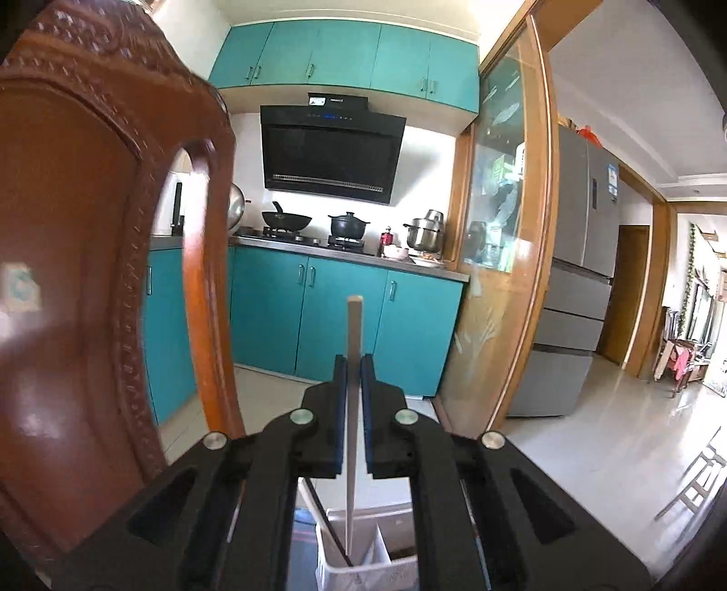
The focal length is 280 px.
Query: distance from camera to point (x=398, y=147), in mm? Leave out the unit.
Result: 1529
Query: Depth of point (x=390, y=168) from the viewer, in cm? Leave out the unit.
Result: 163.7
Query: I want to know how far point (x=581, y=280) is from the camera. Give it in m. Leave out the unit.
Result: 1.209
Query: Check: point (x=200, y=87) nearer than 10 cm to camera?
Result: nope
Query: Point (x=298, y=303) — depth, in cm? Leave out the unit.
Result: 148.3
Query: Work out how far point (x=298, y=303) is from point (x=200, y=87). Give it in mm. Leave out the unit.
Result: 1340
